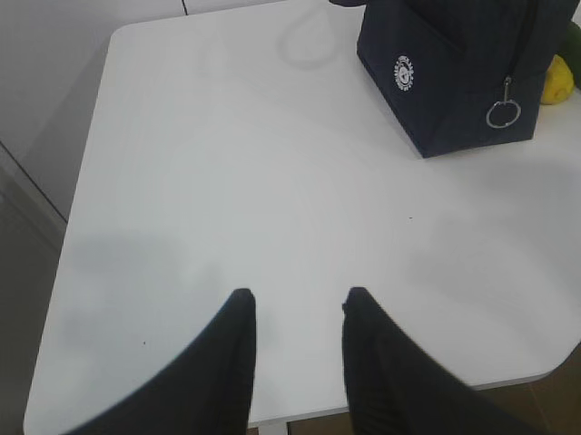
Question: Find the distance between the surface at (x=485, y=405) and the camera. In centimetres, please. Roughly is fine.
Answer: 7 cm.

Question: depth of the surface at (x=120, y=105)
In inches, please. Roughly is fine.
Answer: 19 in.

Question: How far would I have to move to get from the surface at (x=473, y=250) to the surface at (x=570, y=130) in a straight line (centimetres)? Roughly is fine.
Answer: 17 cm.

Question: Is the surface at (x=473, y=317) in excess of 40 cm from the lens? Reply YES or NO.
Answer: NO.

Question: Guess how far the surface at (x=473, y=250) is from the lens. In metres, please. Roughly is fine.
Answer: 0.35 m.

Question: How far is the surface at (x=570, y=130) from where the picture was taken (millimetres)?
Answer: 417 mm.

